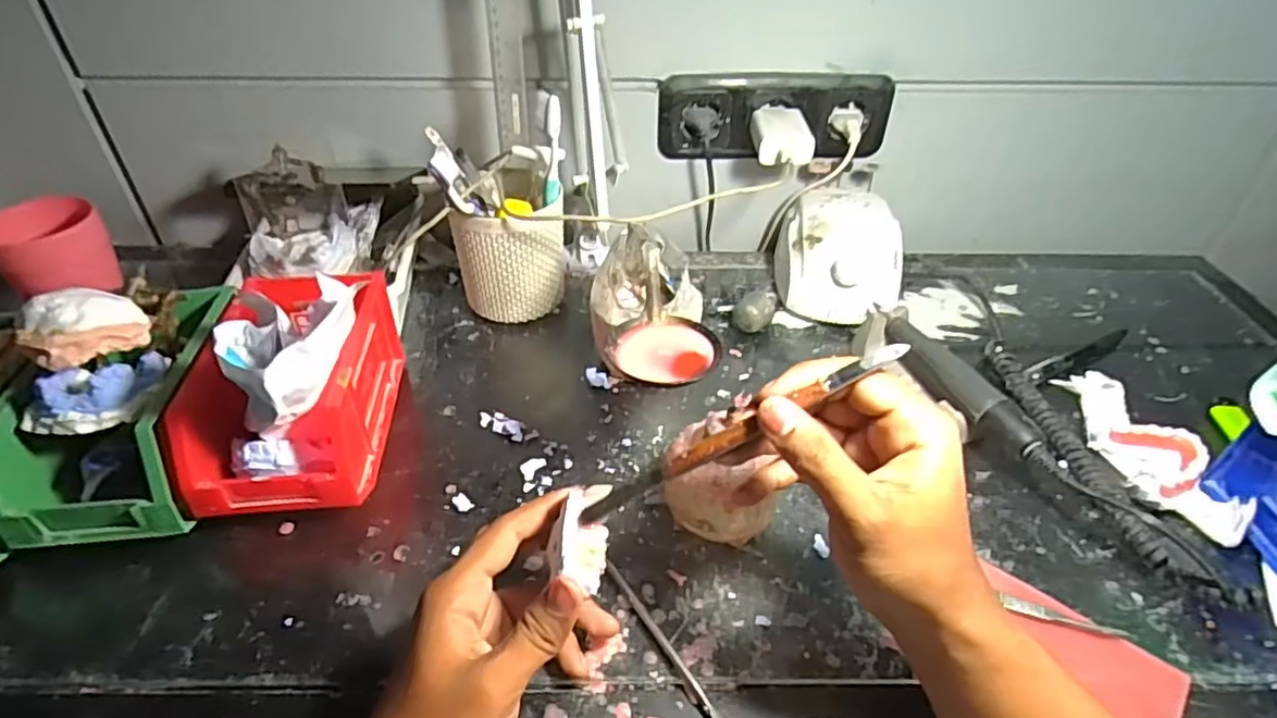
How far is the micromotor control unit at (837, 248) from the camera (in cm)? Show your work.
Opposite edges: (836, 187), (837, 325)
Real size parallel to the image plane ≈ 12.9 cm
Size in the image = √((837 - 836)² + (325 - 187)²) = 138 px
Focal length ≈ 680 px
Distance from the camera = focal length · real size / size in the image = 680 · 12.9 / 138 = 63.6 cm
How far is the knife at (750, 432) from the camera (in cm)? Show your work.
Opposite edges: (579, 517), (910, 345)
Real size parallel to the image plane ≈ 17.7 cm
Size in the image = √((910 - 579)² + (517 - 345)²) = 373 px
Distance from the camera = focal length · real size / size in the image = 680 · 17.7 / 373 = 32.3 cm
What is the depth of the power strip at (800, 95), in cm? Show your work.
Opposite edges: (657, 116), (889, 116)
Real size parallel to the image plane ≈ 22.2 cm
Size in the image = 889 - 657 = 232 px
Distance from the camera = focal length · real size / size in the image = 680 · 22.2 / 232 = 65.1 cm
